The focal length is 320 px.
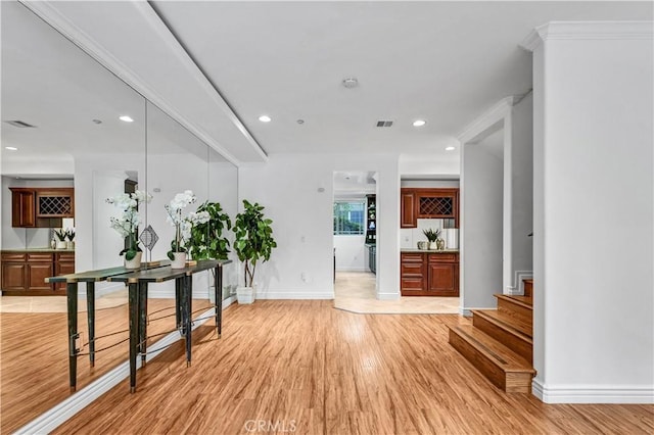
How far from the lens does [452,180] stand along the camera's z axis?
720 centimetres

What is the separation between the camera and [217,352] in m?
3.41

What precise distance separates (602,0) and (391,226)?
428cm

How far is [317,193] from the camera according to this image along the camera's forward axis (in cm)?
610

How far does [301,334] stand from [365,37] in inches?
130

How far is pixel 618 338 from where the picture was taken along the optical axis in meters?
2.36

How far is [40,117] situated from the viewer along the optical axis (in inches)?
86.8

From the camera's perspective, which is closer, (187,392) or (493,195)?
(187,392)

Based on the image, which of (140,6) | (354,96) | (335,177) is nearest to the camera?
(140,6)

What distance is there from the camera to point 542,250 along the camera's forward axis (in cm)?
244

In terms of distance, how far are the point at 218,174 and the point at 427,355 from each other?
3.96 meters

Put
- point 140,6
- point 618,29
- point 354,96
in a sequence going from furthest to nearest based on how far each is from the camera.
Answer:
point 354,96, point 618,29, point 140,6

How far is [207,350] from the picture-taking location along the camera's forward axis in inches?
137

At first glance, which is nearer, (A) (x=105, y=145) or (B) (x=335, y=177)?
(A) (x=105, y=145)

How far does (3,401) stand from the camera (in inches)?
71.5

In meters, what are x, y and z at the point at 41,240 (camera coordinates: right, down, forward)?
(-1.88, 0.15, 2.12)

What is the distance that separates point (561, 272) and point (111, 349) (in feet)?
12.0

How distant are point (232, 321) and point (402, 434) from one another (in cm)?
316

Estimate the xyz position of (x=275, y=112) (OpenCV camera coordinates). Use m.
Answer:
(-0.63, -1.29, 3.96)

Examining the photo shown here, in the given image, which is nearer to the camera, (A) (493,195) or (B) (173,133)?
(B) (173,133)

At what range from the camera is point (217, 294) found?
402 centimetres

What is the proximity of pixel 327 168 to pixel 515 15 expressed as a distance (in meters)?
4.14

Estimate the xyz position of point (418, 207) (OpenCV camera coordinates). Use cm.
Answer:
(197, -21, 693)
